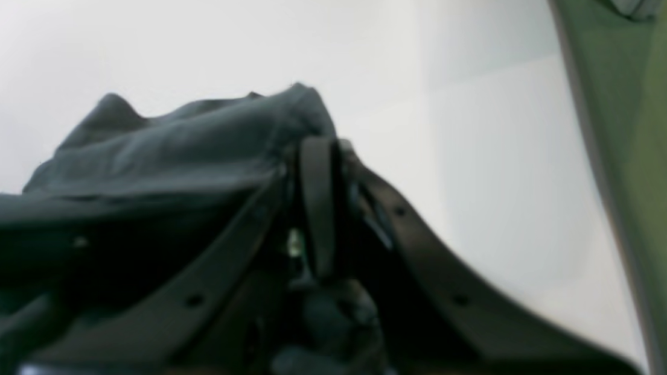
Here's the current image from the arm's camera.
Operator: How much distance separates the camera from the surface at (x=498, y=73)?
Robot: 26.9 cm.
Operator: the depth at the green floor at (x=657, y=181)?
Robot: 19.7 cm.
Operator: Depth ordering question: the surface at (x=515, y=64) in front of the surface at (x=617, y=210) relative to the camera?
Robot: No.
Operator: How much further away from here is the surface at (x=528, y=291) than the surface at (x=468, y=341)?
Robot: 12.4 cm.
Operator: Depth estimate for the surface at (x=428, y=34), please.
Robot: 31.0 cm.
Operator: Compute the depth of the surface at (x=652, y=239) in camera coordinates.
Robot: 17.8 cm.
Operator: Tell me the distance between the surface at (x=468, y=341) and the green floor at (x=657, y=181).
Robot: 23.0 cm.
